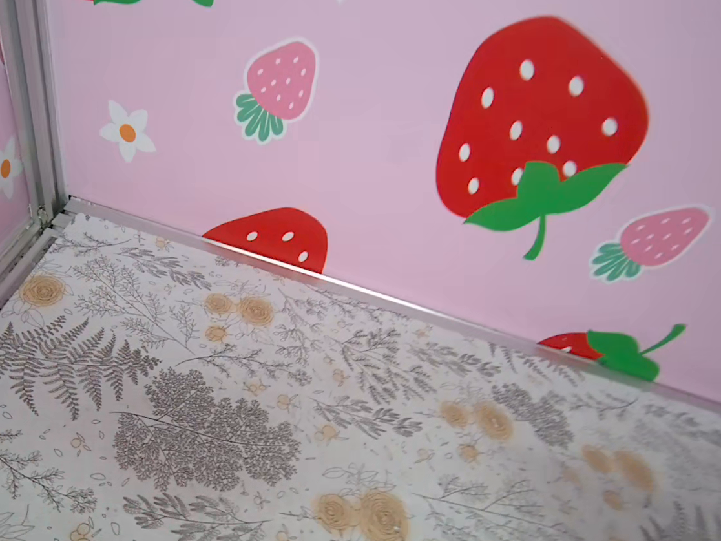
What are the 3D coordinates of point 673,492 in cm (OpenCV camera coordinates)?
(29.5, 20.8, 50.7)

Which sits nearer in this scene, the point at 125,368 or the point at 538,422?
the point at 125,368

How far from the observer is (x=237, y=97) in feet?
1.45

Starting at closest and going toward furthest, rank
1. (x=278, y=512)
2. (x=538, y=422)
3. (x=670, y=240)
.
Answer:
(x=278, y=512), (x=538, y=422), (x=670, y=240)

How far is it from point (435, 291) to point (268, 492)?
1.087 feet

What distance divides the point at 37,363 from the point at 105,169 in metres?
0.25

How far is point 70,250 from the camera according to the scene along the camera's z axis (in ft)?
1.33

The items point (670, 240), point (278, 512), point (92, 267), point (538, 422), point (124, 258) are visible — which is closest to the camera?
point (278, 512)

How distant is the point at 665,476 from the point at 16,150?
2.471 feet

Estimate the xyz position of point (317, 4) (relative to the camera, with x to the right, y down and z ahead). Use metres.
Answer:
(-0.043, -0.213, 0.404)

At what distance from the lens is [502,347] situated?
0.57 meters

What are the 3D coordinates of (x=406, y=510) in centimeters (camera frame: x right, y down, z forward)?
(3.6, 18.7, 36.5)

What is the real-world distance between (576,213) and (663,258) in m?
0.11

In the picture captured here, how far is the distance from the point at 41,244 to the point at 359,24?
379 mm

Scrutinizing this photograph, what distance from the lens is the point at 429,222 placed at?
52.9 centimetres

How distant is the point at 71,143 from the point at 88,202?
0.222ft

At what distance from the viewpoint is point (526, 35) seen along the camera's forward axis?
43.3cm

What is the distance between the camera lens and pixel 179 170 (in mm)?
478

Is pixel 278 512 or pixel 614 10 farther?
pixel 614 10

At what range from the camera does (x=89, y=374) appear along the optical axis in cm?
32.2

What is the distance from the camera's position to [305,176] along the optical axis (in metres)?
0.49

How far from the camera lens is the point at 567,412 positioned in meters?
0.53

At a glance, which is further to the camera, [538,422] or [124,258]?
[538,422]
